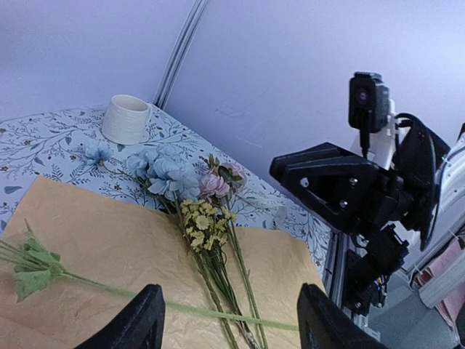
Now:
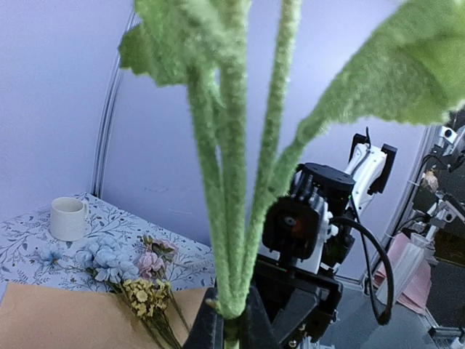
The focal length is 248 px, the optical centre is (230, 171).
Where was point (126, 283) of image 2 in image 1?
[185, 202]
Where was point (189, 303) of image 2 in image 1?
[250, 244]
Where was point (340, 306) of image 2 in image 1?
[389, 291]
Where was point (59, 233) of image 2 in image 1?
[112, 132]
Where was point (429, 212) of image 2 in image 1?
out of view
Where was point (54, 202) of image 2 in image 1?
[114, 98]
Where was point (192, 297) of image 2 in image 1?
[254, 237]
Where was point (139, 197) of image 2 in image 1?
[207, 117]
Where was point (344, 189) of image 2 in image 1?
moved
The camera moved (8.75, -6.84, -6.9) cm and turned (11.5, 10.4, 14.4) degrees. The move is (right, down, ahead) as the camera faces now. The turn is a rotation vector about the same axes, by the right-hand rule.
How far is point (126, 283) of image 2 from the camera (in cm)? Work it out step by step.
Match in image 1: (185, 202)
Lens distortion: too large to triangulate
Estimated depth ≈ 41.6 cm
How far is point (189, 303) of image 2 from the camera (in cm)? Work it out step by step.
Match in image 1: (250, 244)
Lens distortion: too large to triangulate
Estimated depth ≈ 47.1 cm
